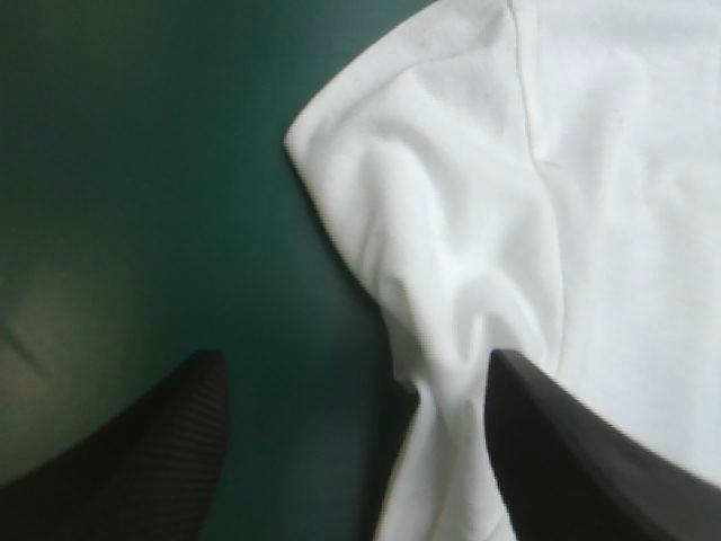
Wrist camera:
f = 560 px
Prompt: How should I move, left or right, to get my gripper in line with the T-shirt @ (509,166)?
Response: right

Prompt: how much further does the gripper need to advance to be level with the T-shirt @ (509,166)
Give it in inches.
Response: 3.6

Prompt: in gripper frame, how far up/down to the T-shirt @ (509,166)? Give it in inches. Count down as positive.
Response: -1.1

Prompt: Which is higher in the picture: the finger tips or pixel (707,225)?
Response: pixel (707,225)

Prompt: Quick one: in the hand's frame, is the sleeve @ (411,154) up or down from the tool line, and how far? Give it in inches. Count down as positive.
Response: -1.3

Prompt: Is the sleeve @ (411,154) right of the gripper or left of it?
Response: right

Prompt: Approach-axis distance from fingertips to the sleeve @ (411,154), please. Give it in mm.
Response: 87

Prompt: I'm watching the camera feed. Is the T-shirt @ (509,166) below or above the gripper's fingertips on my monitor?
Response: above

